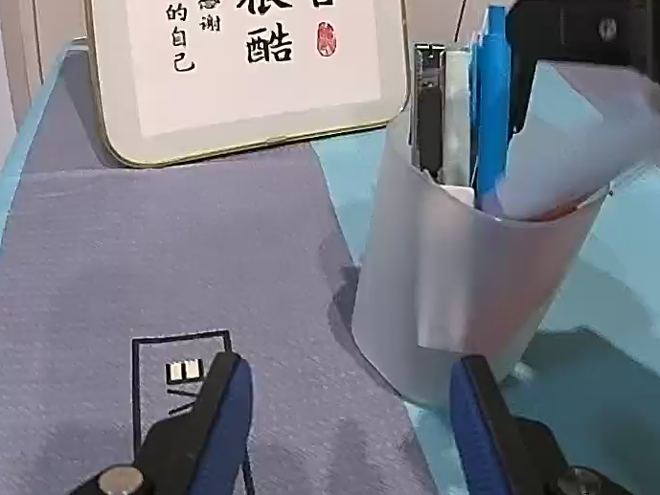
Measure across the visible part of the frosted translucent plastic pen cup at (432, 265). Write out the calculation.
True size: about 6.6 cm
Edge pixels: (368, 239), (546, 311)
Apparent size = sqrt((546 - 368)^2 + (311 - 239)^2) = 192 px
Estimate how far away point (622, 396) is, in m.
0.232
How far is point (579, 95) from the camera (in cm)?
47.8
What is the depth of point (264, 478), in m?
0.184
